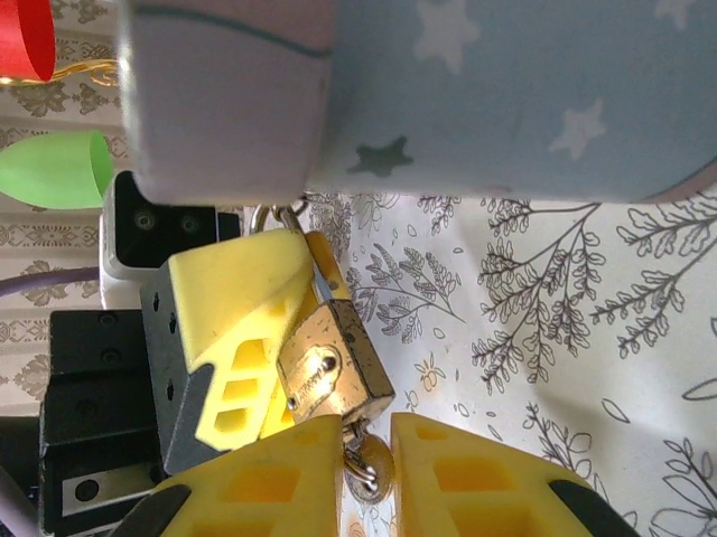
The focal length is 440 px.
Operator: Taking 50 mm as the threshold, is the floral tablecloth @ (584, 335) beyond it from the camera?
A: Yes
B: No
Robot: A
Operator: How far does the camera sit from the spot at pixel (531, 408)?
A: 25 mm
B: 50 mm
C: 191 mm
D: 98 mm
Robot: D
Operator: How much distance lies between the spot at pixel (334, 355) and the floral tablecloth @ (584, 335), point to point?
A: 52 mm
B: 100 mm
Robot: A
Operator: If I'm looking through this camera, how far away is the small key @ (362, 469)?
A: 98 mm
B: 158 mm
Robot: A
Operator: Which sits further from the lens, the pale blue cartoon tin @ (504, 90) or the spot at pixel (334, 355)?
A: the pale blue cartoon tin @ (504, 90)
B: the spot at pixel (334, 355)
Robot: B
Operator: Is the spot at pixel (652, 317) farther from the camera than the spot at pixel (75, 518)?
A: No
B: Yes
Robot: A
Operator: How far from the camera would you say the spot at pixel (410, 387) is?
A: 74 mm
B: 221 mm
C: 153 mm
D: 106 mm
Robot: C
Operator: I'm wondering how far the small key @ (362, 469) is from the spot at pixel (531, 408).
A: 40 mm
B: 19 mm
Robot: A
